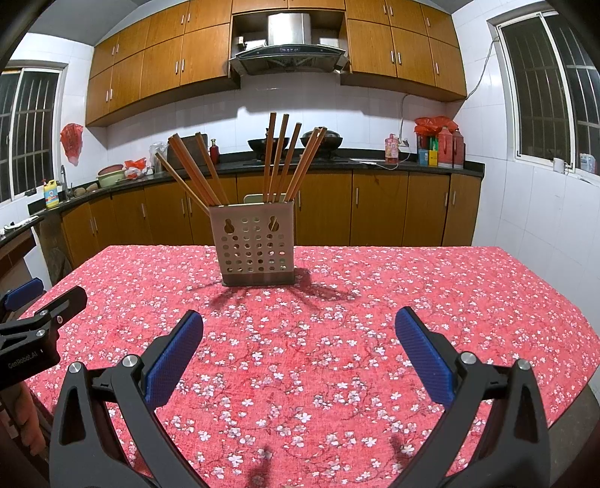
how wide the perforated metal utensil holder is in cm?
about 12.9 centimeters
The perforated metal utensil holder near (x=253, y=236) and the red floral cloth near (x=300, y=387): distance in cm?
about 23.4 centimeters
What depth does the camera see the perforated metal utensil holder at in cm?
about 36.0 centimeters
